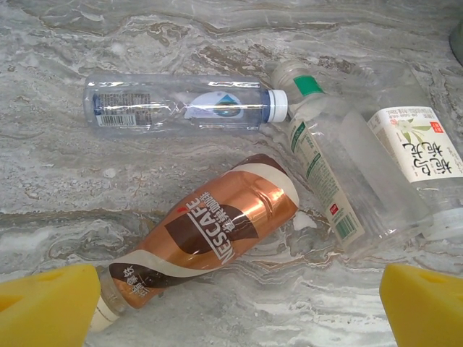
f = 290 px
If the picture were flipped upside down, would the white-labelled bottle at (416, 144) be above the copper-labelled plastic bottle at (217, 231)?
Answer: No.
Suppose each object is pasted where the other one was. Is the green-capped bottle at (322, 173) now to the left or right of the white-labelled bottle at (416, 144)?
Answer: Right.
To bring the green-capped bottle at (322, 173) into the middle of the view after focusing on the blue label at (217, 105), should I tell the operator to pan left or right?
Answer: Right.
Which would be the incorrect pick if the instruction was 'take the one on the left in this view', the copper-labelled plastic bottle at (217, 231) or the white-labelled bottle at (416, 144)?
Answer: The white-labelled bottle.
